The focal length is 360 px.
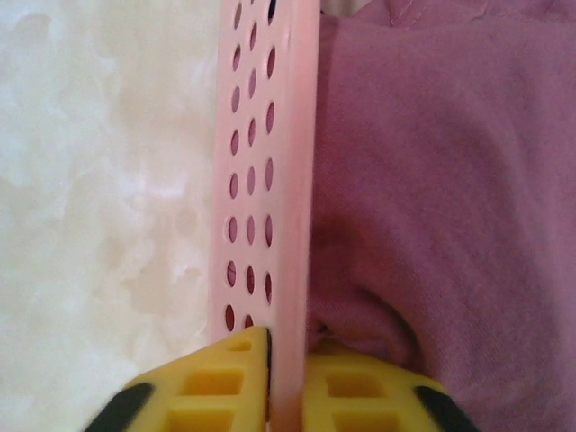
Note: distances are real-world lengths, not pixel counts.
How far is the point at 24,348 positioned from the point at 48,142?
0.067 meters

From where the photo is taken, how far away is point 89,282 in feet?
0.397

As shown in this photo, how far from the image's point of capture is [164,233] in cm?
13.3

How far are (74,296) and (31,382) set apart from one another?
0.095ft

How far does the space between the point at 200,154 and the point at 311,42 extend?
0.084m

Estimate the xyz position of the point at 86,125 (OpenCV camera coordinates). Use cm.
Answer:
(-6.7, -3.2, 12.0)

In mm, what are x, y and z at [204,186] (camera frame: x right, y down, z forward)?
(-31, -13, 140)

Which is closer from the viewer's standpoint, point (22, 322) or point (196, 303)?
point (22, 322)

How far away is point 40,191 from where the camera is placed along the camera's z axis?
114 mm

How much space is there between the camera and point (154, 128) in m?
0.131

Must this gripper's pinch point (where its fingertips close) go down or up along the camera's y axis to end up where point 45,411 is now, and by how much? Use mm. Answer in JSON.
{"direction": "down", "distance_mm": 29}

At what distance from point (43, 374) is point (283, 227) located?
10.6 cm

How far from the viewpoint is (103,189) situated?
0.403 feet

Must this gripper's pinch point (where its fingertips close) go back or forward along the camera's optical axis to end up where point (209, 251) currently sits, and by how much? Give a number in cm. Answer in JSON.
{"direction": "forward", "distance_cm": 4.7}

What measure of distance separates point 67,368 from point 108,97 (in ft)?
0.307

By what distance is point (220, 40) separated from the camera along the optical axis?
0.140m

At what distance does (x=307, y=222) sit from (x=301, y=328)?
19 millimetres

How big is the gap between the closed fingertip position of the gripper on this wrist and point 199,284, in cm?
5.7

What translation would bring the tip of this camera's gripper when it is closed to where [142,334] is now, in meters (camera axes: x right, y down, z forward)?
(-0.052, 0.008, 0.035)

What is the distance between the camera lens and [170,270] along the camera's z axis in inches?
5.28

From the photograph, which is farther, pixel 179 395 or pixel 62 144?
pixel 62 144

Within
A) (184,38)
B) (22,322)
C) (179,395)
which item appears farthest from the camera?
(184,38)

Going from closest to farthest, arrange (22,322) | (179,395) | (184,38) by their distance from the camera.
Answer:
(179,395), (22,322), (184,38)

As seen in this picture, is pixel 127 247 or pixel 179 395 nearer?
pixel 179 395

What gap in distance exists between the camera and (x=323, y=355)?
75 millimetres

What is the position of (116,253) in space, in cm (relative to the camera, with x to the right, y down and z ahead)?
(-5.9, 1.2, 12.5)

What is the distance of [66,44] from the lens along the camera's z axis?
4.62 inches
